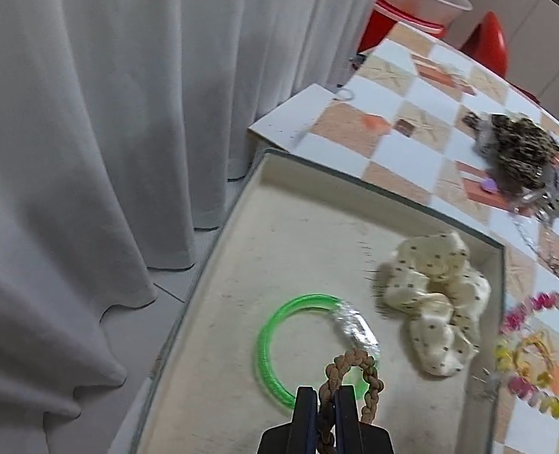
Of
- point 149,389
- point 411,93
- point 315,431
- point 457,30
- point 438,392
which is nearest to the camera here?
point 315,431

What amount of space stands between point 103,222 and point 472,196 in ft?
1.618

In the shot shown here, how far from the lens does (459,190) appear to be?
336mm

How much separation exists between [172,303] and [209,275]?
0.642 metres

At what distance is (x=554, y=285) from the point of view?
0.297 m

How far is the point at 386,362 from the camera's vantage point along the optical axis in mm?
229

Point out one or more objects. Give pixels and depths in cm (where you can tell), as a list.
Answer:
- brown braided bracelet [362,375]
- cream tray [263,219]: 28.0 cm
- cream dotted scrunchie [434,295]: 23.5 cm
- green bangle [273,340]

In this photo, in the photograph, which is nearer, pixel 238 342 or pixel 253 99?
pixel 238 342

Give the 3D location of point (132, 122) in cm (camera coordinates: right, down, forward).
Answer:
(-20.0, -14.9, 45.7)

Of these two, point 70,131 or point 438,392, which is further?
point 70,131

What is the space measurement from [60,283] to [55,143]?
0.273m

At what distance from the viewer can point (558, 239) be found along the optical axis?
33.2 centimetres

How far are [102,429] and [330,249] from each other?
0.699 meters

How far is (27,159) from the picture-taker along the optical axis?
1.112ft

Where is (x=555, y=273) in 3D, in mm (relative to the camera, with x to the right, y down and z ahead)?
(291, 35, 304)

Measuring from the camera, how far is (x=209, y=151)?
67.3cm

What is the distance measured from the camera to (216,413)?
0.659ft

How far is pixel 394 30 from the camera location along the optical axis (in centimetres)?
48.3
